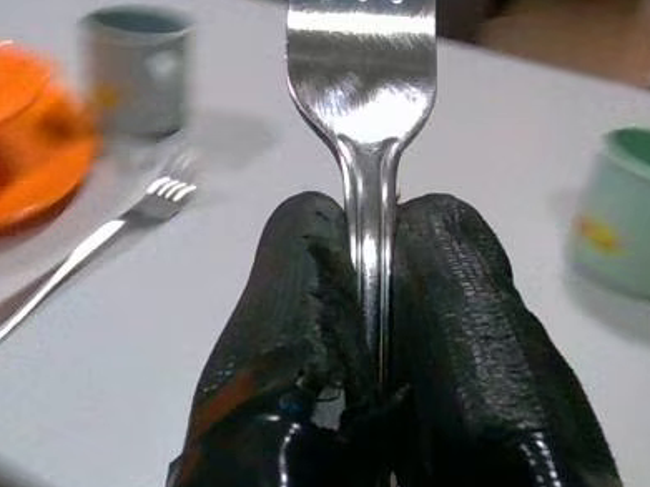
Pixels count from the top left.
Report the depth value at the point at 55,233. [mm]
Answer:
Roughly 398 millimeters
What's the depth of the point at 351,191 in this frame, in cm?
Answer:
Roughly 10.2 centimeters
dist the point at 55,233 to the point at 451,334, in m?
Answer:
Roughly 0.373 meters
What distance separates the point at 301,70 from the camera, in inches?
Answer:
Roughly 4.3 inches
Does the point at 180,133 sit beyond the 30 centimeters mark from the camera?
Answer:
Yes
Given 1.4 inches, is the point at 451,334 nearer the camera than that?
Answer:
No
